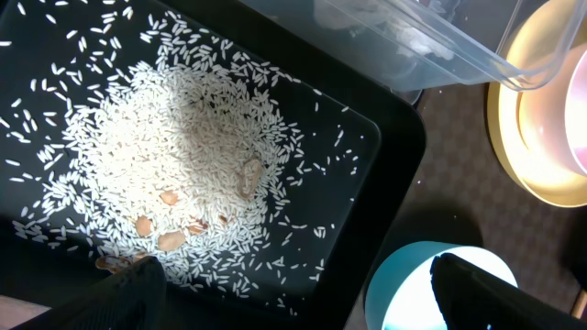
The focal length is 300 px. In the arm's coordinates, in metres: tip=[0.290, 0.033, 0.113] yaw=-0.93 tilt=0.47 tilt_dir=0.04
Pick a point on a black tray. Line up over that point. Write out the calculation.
Black tray: at (308, 65)
Going straight down, the gripper lands at: (246, 201)
Gap right in the image ≈ 0.038 m
Gap up in the image ≈ 0.093 m
Image right, in the arm's axes = (cos(yaw), sin(yaw)) = (cos(-0.93), sin(-0.93)) = (0.598, -0.802)
Image up, in the arm's axes = (-sin(yaw), cos(yaw)) = (0.802, 0.598)
Move = gap right × image right + gap up × image up = 0.038 × (0.598, -0.802) + 0.093 × (0.802, 0.598) = (0.097, 0.025) m
Goal = tip + move = (0.290, 0.033) + (0.097, 0.025) = (0.387, 0.058) m
Distance to move = √(0.097² + 0.025²) = 0.100 m
Lined up already (within 0.02 m)? 0.100 ≥ 0.02, so no
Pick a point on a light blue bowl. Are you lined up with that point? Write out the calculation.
Light blue bowl: at (410, 293)
Going straight down, the gripper lands at: (246, 201)
Gap right in the image ≈ 0.137 m
Gap up in the image ≈ -0.085 m
Image right, in the arm's axes = (cos(yaw), sin(yaw)) = (cos(-0.93), sin(-0.93)) = (0.598, -0.802)
Image up, in the arm's axes = (-sin(yaw), cos(yaw)) = (0.802, 0.598)
Move = gap right × image right + gap up × image up = 0.137 × (0.598, -0.802) + (-0.085) × (0.802, 0.598) = (0.014, -0.161) m
Goal = tip + move = (0.290, 0.033) + (0.014, -0.161) = (0.304, -0.128) m
Distance to move = √(0.014² + (-0.161)²) = 0.162 m
Lined up (within 0.02 m)? 0.162 ≥ 0.02, so no
